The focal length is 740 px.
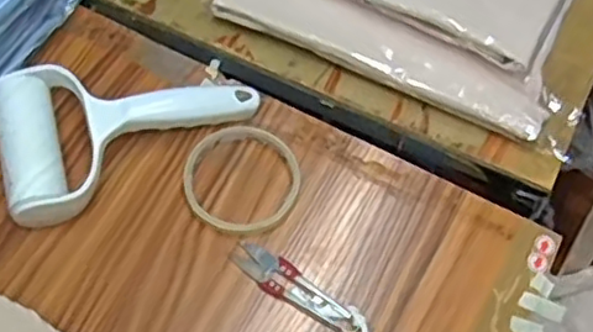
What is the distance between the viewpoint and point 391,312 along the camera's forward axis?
513mm

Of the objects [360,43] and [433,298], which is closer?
[433,298]

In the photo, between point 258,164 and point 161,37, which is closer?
point 258,164

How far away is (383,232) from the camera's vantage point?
1.773 feet

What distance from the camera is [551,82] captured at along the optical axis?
0.59 metres

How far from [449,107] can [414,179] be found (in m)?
0.06

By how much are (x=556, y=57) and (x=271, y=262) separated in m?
0.29

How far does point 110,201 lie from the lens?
0.54m

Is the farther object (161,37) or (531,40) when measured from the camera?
(161,37)

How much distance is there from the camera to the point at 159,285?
520 millimetres

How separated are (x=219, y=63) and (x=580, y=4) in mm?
307

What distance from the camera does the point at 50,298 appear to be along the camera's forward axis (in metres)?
0.51

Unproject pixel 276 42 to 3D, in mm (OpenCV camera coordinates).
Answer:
(-16, -100, 594)

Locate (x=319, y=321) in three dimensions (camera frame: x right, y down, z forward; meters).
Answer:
(0.016, 0.108, 0.509)

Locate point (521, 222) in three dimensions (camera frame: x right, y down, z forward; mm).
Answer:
(167, 42, 546)

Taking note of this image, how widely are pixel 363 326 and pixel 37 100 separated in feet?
0.94

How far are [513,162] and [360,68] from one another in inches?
5.34

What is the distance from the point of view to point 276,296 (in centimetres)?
51.8

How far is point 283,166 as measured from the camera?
56.0 centimetres

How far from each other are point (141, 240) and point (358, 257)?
15.8cm

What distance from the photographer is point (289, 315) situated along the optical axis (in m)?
0.51
